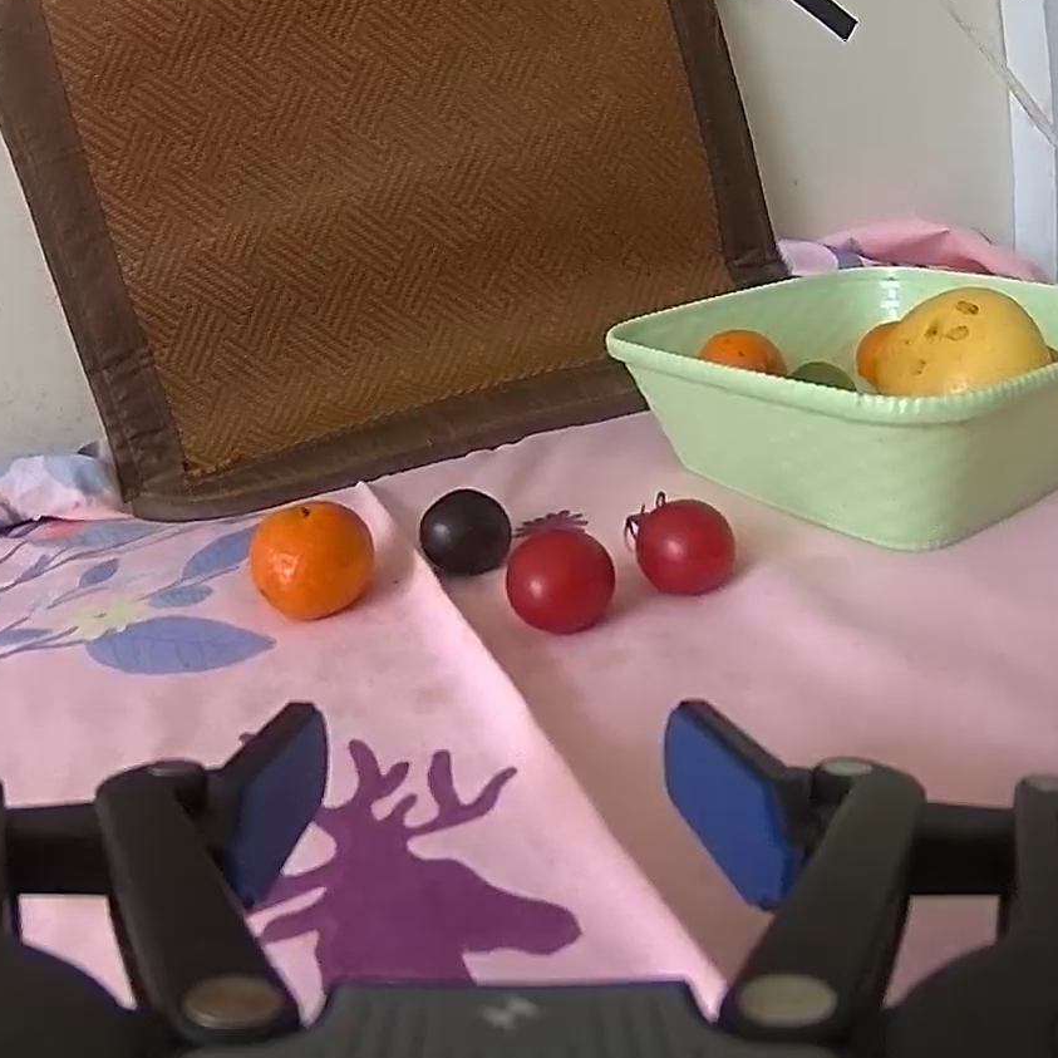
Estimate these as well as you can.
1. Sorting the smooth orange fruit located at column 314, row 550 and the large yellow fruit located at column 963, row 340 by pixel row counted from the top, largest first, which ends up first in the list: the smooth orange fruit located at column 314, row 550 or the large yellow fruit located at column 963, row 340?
the smooth orange fruit
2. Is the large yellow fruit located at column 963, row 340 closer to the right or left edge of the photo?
right
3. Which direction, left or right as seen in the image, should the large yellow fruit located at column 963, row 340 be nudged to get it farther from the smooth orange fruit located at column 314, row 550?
right
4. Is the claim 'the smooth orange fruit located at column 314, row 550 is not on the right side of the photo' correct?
yes
